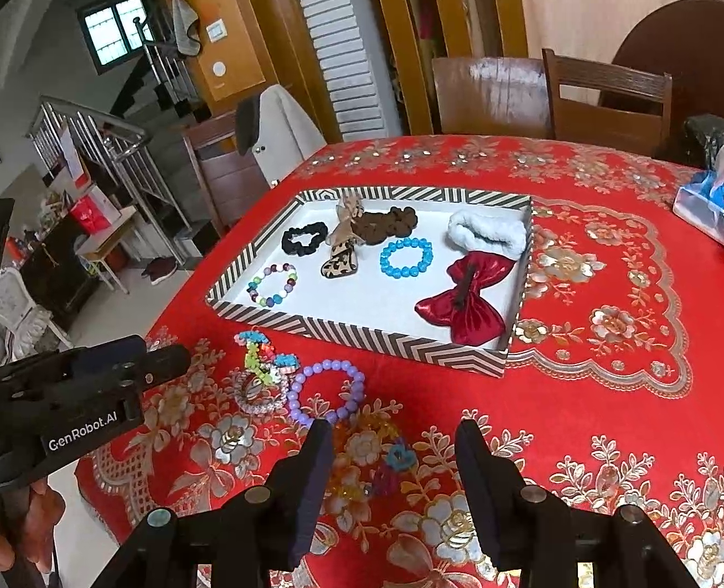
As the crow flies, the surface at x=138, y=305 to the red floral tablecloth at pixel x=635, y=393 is 102.3 inches.
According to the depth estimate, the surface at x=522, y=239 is 12.2 inches from the camera.
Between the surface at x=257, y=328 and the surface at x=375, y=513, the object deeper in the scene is the surface at x=257, y=328.
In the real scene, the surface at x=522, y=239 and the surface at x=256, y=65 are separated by 46.5 inches, point to point.
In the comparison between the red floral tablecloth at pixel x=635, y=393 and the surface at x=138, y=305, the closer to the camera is the red floral tablecloth at pixel x=635, y=393.
